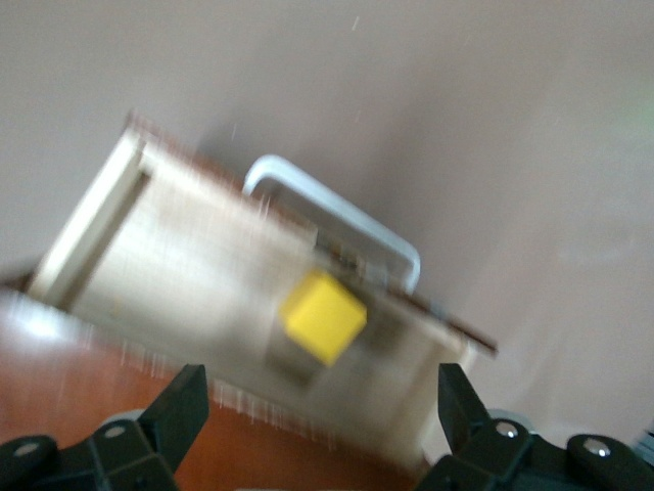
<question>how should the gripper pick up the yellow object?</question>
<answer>Come in from the open side, close the jaws on two opposite faces, and keep clear of the drawer walls.</answer>
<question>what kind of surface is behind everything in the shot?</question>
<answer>plain greyish, smooth-looking surface</answer>
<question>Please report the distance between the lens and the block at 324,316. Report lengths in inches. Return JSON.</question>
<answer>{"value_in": 12.8}</answer>
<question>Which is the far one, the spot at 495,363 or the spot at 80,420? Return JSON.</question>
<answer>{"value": "spot at 495,363"}</answer>
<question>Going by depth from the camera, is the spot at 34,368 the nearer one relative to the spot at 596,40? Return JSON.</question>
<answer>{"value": true}</answer>
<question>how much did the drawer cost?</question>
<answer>Can't tell the price from a photo.</answer>
